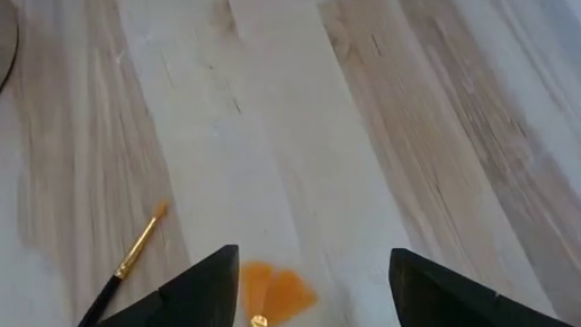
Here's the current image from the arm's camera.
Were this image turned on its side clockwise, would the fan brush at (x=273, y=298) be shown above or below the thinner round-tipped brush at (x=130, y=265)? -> Below.
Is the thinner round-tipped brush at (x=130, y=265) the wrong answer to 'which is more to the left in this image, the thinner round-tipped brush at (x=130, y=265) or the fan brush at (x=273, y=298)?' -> No.
